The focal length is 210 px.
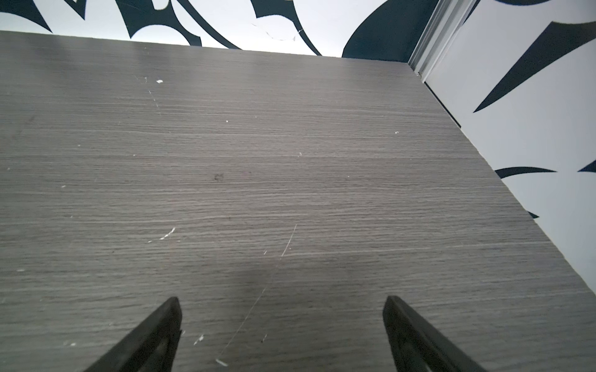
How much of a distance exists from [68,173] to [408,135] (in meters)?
0.36

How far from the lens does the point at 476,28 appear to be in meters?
0.32

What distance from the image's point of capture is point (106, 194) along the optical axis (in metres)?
0.17

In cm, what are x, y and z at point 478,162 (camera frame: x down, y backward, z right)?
(-2.8, -24.9, 23.2)

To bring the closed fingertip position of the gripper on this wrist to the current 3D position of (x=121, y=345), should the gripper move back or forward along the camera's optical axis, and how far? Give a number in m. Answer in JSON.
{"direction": "back", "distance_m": 0.022}

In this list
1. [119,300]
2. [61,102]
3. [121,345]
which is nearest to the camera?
[121,345]

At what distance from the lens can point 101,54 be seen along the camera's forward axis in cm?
30.2

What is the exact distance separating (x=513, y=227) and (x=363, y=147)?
157 mm

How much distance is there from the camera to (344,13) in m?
0.36

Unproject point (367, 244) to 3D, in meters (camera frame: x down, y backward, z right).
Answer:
(0.044, -0.173, 0.069)

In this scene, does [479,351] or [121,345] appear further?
[479,351]

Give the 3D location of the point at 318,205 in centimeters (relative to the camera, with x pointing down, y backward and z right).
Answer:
(1.5, -19.0, 3.1)

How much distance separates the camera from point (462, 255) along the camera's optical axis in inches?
6.94

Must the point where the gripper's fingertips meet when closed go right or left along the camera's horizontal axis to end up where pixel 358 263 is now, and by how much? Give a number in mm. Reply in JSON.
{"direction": "right", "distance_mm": 58}

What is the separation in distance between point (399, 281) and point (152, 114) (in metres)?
0.29

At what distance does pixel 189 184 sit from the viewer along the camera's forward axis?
18.8cm

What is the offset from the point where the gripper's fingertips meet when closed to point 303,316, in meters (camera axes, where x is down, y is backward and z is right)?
(0.029, -0.043, 0.013)

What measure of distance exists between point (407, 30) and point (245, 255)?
0.47 m

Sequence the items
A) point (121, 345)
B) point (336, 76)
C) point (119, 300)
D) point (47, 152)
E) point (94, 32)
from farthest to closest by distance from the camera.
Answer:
point (94, 32)
point (336, 76)
point (47, 152)
point (119, 300)
point (121, 345)

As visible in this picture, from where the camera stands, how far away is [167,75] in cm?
28.8

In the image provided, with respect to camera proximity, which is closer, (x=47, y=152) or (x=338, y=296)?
(x=338, y=296)

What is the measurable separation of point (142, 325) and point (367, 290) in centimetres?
13.6

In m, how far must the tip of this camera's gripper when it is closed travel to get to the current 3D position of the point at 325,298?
0.06

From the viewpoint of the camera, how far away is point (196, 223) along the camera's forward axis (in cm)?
16.7

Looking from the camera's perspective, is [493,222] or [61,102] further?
[61,102]

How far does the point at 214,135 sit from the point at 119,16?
1.022ft

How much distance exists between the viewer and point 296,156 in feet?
0.73
